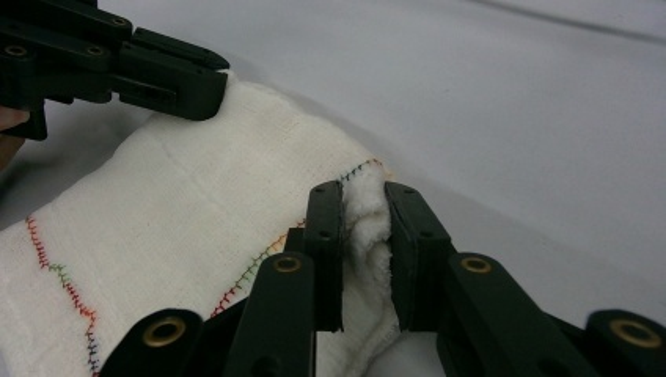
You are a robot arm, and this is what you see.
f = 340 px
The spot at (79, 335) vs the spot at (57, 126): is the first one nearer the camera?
Yes.
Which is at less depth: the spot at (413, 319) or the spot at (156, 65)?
Going with the spot at (413, 319).
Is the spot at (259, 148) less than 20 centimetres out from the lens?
Yes.
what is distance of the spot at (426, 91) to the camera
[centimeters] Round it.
Approximately 14 centimetres.
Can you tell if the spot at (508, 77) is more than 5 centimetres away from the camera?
Yes.
